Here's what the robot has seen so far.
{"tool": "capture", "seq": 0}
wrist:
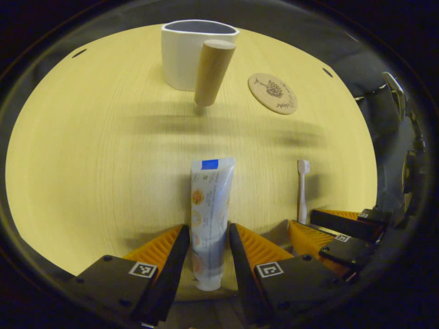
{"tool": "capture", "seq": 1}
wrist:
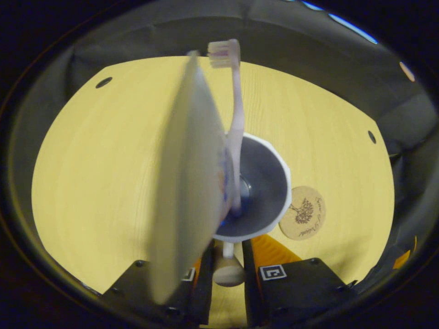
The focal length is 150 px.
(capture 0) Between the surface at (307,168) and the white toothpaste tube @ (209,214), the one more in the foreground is the white toothpaste tube @ (209,214).
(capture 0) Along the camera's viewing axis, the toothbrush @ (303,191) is 17 cm out.
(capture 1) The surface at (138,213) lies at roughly 18 cm from the camera.
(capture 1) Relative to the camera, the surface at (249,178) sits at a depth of 15 cm.
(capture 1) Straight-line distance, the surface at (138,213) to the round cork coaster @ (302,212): 25 cm.
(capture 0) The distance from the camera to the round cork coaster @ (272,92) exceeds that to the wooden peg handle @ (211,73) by 10 cm.
